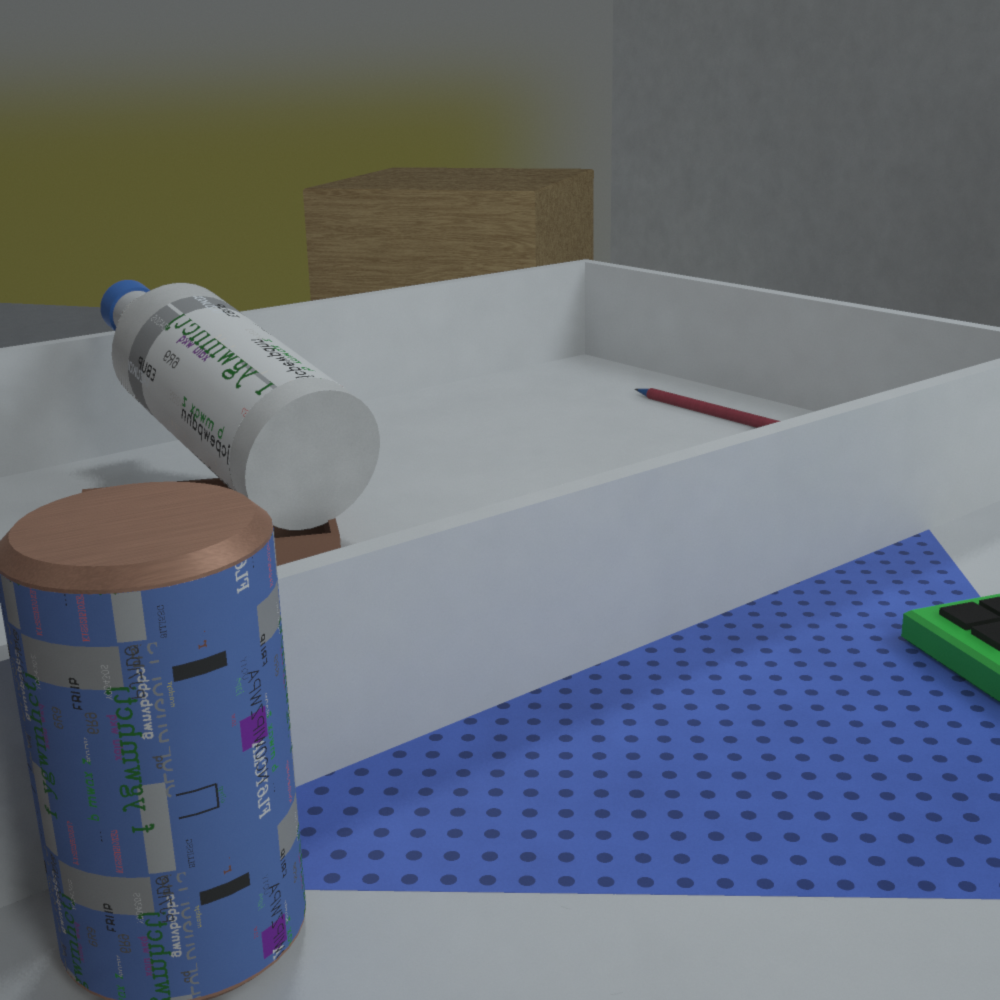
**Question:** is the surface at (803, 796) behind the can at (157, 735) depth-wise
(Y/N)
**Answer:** Y

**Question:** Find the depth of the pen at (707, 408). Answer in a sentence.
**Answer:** By my estimate, the pen at (707, 408) is 0.807 metres from the camera.

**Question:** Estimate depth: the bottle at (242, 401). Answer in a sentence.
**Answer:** Seen from the camera, the bottle at (242, 401) lies at a depth of 0.550 metres.

